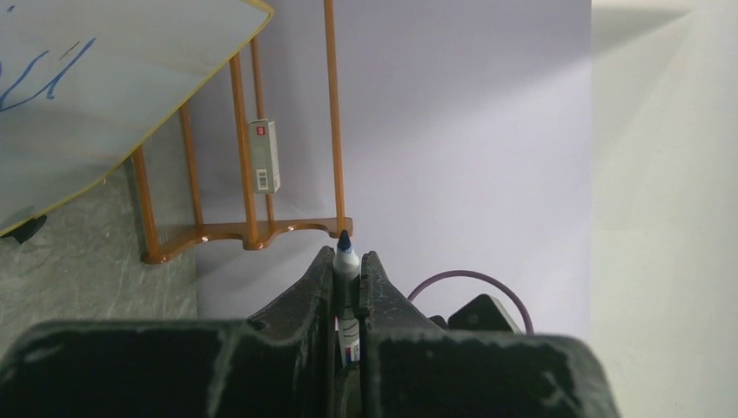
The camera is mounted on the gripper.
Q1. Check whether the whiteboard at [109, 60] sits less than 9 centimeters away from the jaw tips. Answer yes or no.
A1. no

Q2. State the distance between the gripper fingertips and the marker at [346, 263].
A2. It measures 1.1 inches.

